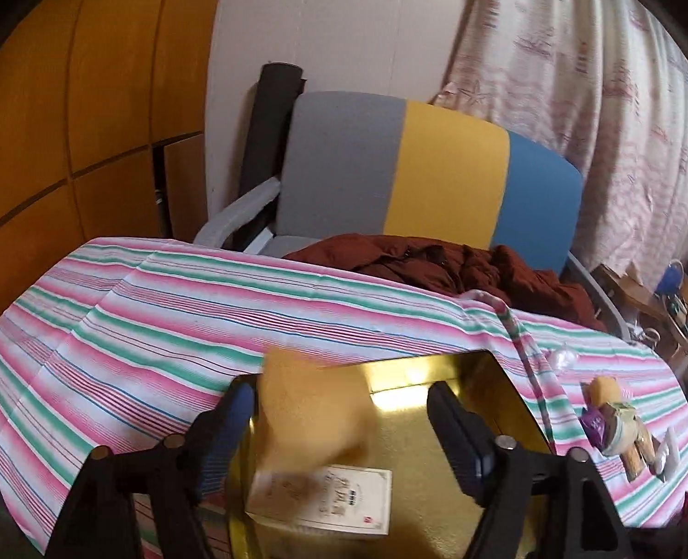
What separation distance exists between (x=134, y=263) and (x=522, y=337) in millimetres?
683

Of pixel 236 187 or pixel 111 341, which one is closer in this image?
pixel 111 341

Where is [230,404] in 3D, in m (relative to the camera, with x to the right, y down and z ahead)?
(-0.041, 0.044, 0.090)

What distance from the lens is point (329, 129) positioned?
85.4cm

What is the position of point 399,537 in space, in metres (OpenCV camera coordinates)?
(0.048, 0.208, 0.156)

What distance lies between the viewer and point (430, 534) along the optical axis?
157 mm

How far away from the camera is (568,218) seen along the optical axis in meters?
0.815

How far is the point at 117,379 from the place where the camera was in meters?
0.237

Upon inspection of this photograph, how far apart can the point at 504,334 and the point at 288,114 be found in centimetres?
98.3

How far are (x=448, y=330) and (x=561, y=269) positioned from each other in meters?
0.876

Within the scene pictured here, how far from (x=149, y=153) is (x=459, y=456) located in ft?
3.784

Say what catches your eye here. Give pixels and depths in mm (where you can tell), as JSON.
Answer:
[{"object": "shiny gold metal tray", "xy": [497, 390], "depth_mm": 256}, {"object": "dark red cloth", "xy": [437, 265], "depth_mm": 670}, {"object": "soft orange sponge block", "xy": [312, 412]}]

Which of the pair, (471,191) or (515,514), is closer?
(515,514)

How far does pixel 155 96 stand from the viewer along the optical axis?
69.2 cm

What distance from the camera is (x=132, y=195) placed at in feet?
2.465

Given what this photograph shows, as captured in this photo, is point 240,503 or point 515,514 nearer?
point 515,514

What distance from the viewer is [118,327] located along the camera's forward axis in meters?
0.301

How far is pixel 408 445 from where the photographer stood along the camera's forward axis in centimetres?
23.4
